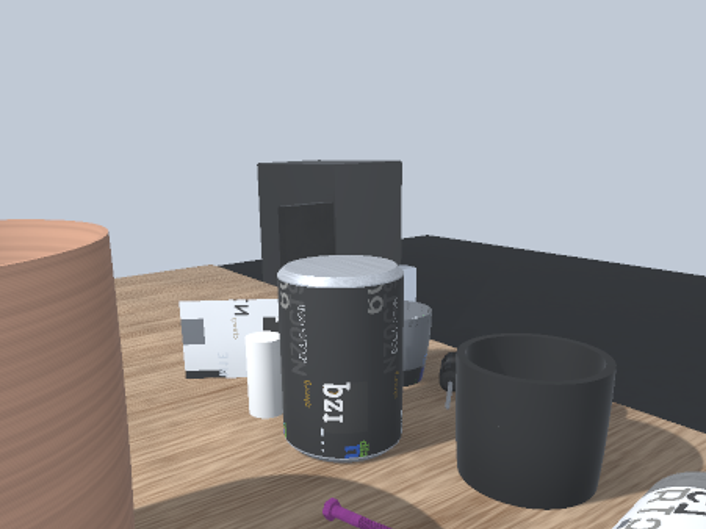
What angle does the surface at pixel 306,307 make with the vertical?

0 degrees

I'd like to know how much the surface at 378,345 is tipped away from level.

90 degrees

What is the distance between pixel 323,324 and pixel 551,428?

12.4 cm

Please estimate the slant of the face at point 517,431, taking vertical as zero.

1 degree

